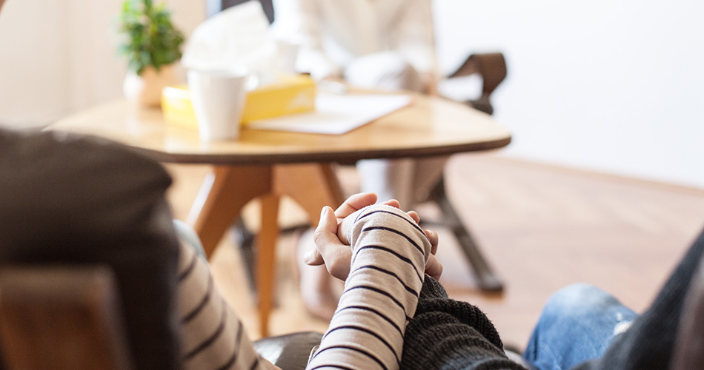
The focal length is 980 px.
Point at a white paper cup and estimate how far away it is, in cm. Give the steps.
Position in the image: (218, 102)
Endpoints: (216, 71), (220, 140)
Apparent size = √((220 − 216)² + (140 − 71)²) = 69 px
Actual size ≈ 9.1 cm
Distance = focal length × actual size / apparent size = 980 × 9.1 / 69 = 129.2 cm
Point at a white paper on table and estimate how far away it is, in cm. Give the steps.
Position in the image: (335, 113)
Endpoints: (246, 126), (410, 100)
Apparent size = √((410 − 246)² + (126 − 100)²) = 166 px
Actual size ≈ 24.8 cm
Distance = focal length × actual size / apparent size = 980 × 24.8 / 166 = 146.4 cm
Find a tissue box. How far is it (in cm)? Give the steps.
Position in the image: (253, 106)
Endpoints: (161, 109), (314, 94)
Apparent size = √((314 − 161)² + (109 − 94)²) = 154 px
Actual size ≈ 22.1 cm
Distance = focal length × actual size / apparent size = 980 × 22.1 / 154 = 140.6 cm
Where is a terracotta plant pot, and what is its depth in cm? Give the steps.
Position in the image: (148, 84)
Endpoints: (124, 95), (175, 73)
Apparent size = √((175 − 124)² + (95 − 73)²) = 56 px
Actual size ≈ 8.6 cm
Distance = focal length × actual size / apparent size = 980 × 8.6 / 56 = 150.5 cm
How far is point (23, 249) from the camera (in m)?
0.705
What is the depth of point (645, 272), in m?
2.116
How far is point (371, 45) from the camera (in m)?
2.162
